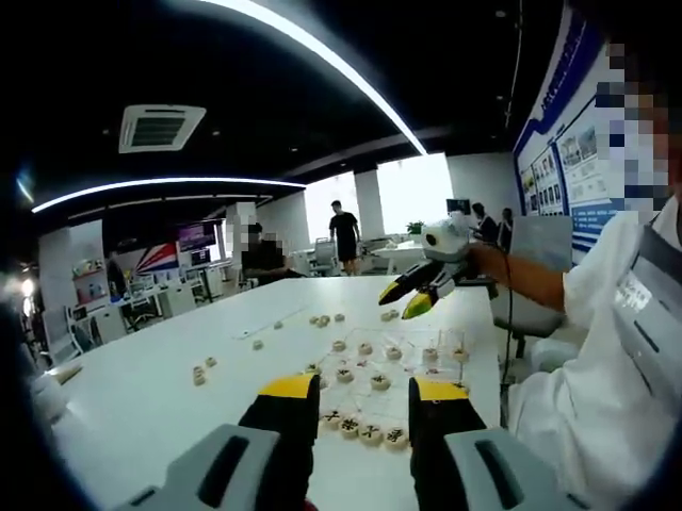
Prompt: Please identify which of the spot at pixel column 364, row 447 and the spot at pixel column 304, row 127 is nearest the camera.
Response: the spot at pixel column 364, row 447

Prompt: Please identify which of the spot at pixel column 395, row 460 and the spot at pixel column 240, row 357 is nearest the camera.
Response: the spot at pixel column 395, row 460

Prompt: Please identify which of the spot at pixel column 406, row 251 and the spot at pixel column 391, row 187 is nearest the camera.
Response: the spot at pixel column 406, row 251

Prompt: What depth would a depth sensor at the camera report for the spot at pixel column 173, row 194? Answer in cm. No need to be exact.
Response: about 373 centimeters

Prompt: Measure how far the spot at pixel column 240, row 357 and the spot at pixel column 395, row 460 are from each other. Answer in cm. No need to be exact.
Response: about 40 centimeters

